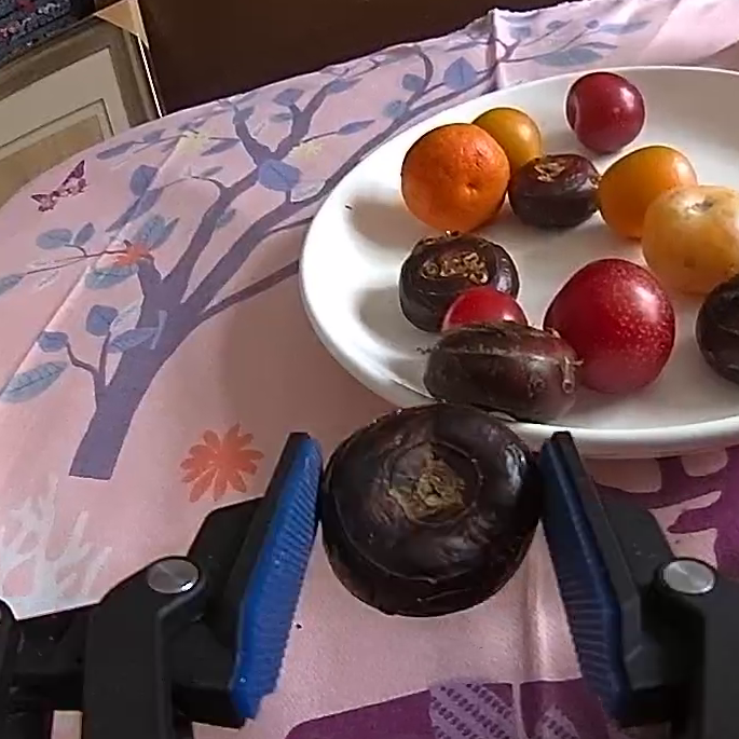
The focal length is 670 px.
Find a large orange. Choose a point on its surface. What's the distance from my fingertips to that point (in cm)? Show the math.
Where the fingertips would meet: at (426, 461), depth: about 13.1 cm
Large orange: at (457, 169), depth: about 26.9 cm
Ahead = object depth - fingertip depth = 26.9 - 13.1 = 13.8 cm
Right of the fingertips: about 1.2 cm
Down from the fingertips: about -8.3 cm
Distance = sqrt(ahead^2 + right^2 + down^2) = sqrt(13.8^2 + 1.2^2 + (-8.3)^2) = 16.1 cm
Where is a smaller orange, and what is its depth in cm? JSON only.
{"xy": [643, 174], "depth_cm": 24.4}
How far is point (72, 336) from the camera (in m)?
0.316
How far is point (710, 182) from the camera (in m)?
0.286
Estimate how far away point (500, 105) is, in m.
0.345
